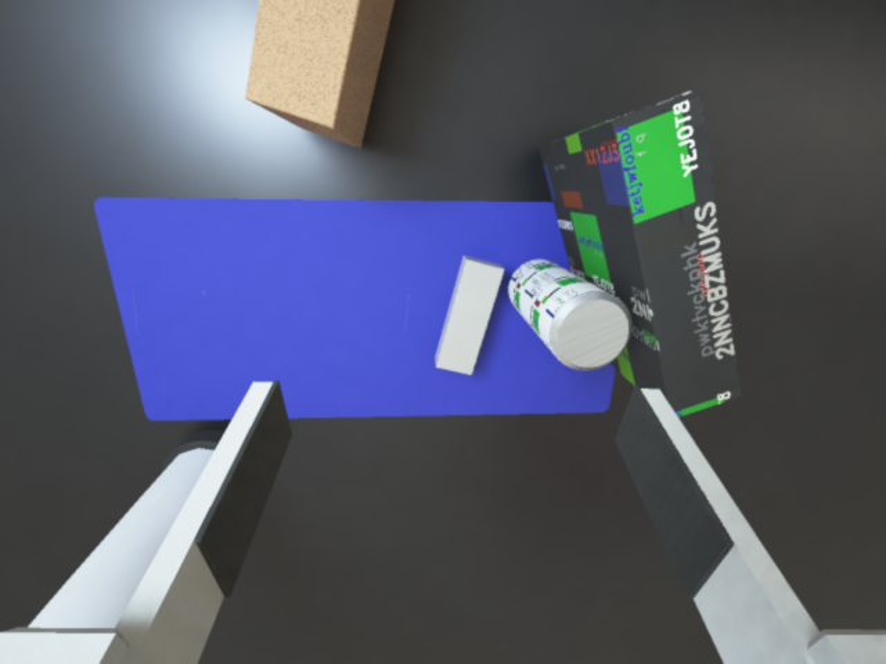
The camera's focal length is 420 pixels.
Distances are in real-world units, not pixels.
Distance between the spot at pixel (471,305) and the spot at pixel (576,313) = 12.2 centimeters
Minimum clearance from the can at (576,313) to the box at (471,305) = 1.3 centimeters
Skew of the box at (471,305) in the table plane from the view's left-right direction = 75 degrees
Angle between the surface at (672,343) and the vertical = 90 degrees
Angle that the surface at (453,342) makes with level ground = 1 degree
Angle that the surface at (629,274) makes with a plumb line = 0 degrees
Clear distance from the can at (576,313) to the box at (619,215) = 0.8 centimeters
